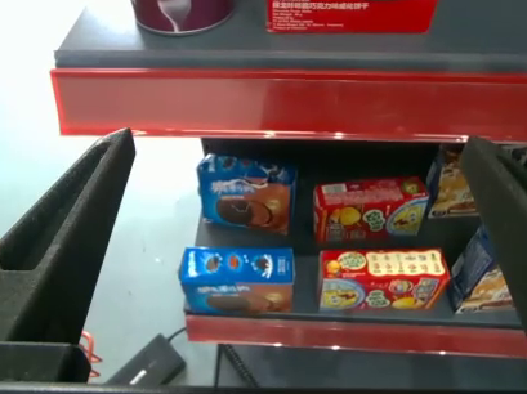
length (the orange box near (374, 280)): 15 centimetres
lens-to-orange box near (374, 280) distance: 50 centimetres
